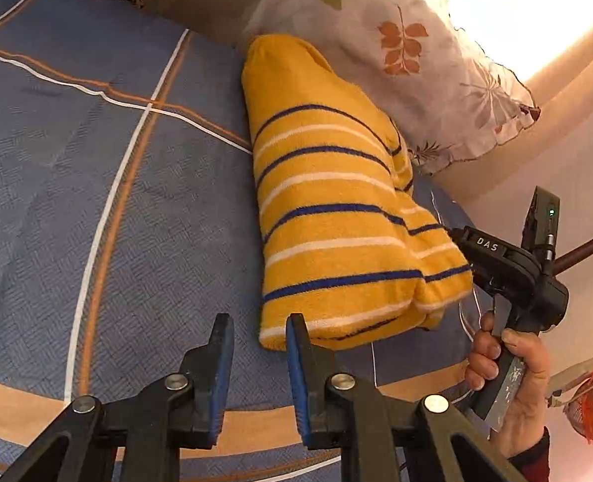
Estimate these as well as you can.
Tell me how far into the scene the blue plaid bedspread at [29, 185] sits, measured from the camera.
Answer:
4.4 inches
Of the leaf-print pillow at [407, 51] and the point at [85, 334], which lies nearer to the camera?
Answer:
the point at [85, 334]
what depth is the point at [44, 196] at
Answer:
4.6 inches
